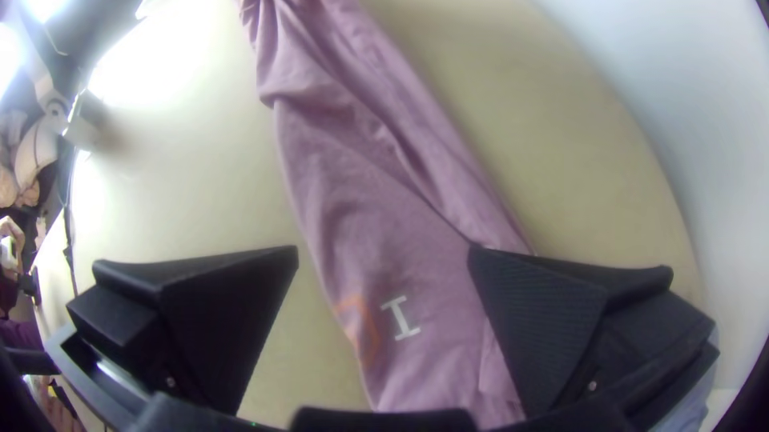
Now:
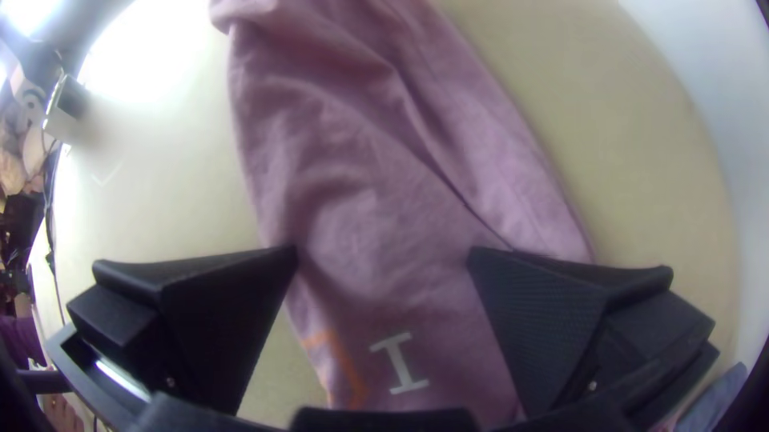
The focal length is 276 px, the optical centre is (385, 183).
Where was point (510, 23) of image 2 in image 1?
[445, 54]
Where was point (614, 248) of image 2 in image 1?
[522, 204]
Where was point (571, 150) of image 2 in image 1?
[482, 139]
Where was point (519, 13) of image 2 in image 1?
[453, 45]
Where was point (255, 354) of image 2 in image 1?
on the gripper
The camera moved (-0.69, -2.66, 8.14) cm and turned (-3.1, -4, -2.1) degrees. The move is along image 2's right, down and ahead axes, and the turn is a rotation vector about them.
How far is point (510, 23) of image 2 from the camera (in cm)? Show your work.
In image 1: (445, 54)
Lens distortion: too large to triangulate
Depth by eye: about 15.5 cm
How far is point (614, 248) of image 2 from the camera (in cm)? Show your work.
In image 1: (522, 204)
Lens distortion: too large to triangulate
Depth by eye: about 11.1 cm
